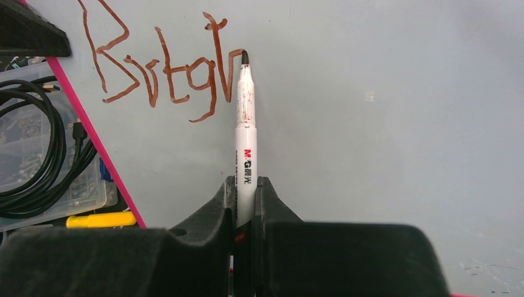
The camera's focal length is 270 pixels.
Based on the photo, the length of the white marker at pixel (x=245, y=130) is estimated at 0.072 m.
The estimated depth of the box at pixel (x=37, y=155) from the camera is 0.316 m.
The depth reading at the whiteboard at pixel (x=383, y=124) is 0.154 m.
